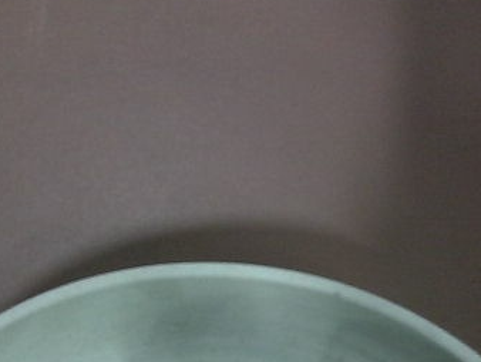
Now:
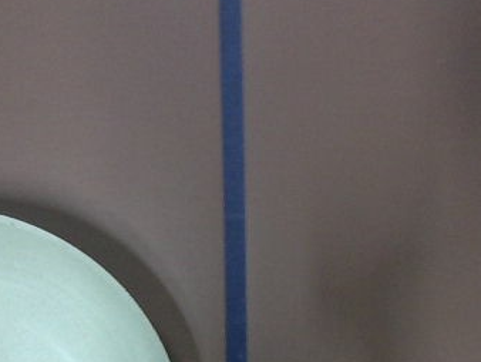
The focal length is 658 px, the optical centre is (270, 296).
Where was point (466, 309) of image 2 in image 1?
out of view
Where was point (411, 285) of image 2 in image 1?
out of view
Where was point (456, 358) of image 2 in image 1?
out of view
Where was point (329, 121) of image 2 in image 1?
out of view
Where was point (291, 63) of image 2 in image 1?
out of view
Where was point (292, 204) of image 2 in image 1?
out of view
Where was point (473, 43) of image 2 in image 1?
out of view
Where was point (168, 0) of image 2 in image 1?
out of view
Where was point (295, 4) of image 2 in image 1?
out of view
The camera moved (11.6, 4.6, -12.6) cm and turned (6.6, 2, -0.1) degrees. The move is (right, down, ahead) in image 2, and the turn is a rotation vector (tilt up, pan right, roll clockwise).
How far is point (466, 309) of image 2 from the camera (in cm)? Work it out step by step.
In image 1: out of view, so can't triangulate
Estimated depth ~ 30.3 cm
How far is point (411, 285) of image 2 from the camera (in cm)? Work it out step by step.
In image 1: out of view, so can't triangulate
Estimated depth ~ 30.2 cm
